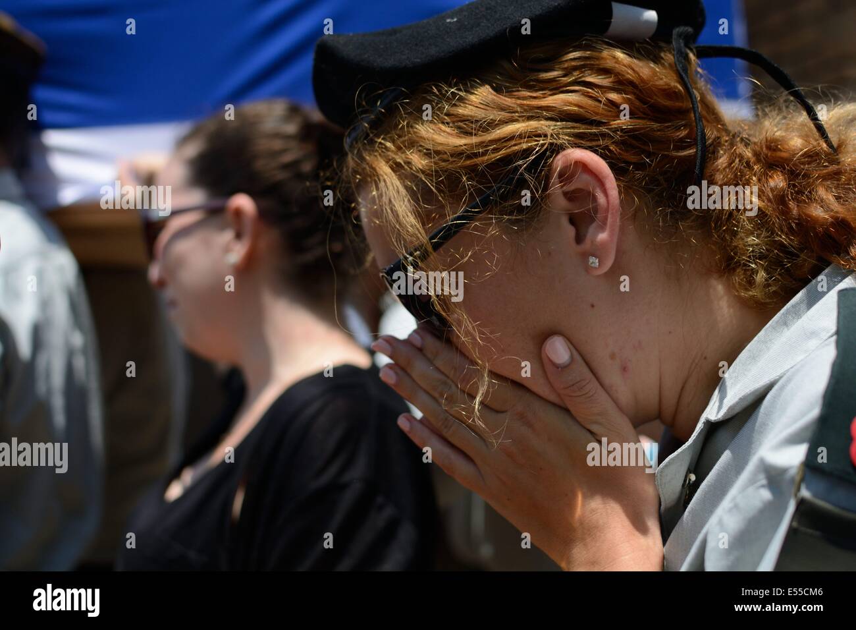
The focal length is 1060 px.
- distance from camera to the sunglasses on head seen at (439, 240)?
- 60.9 centimeters
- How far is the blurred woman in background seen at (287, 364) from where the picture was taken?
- 86.2 centimeters
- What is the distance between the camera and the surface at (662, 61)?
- 62.0 centimeters
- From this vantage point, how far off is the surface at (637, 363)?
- 60.7 centimeters
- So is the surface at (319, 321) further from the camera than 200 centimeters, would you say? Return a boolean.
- False
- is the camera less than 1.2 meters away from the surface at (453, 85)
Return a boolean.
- True
